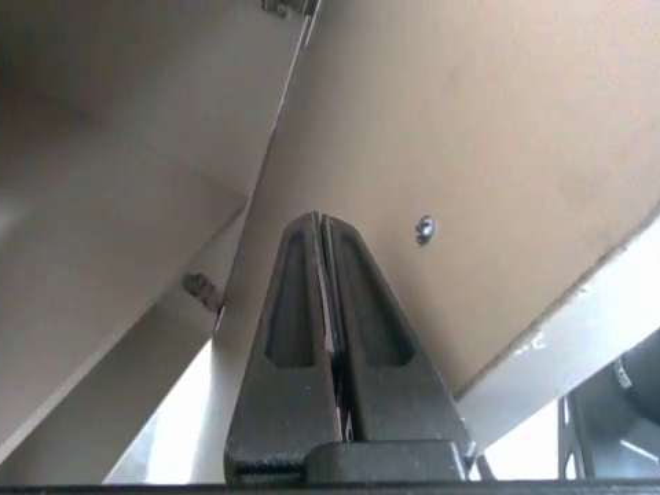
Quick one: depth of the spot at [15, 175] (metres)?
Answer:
0.382m
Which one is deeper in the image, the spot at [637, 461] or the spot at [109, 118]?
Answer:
the spot at [109, 118]
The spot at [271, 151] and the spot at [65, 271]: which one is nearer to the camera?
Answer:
the spot at [65, 271]
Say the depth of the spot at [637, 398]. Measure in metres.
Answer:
0.380m
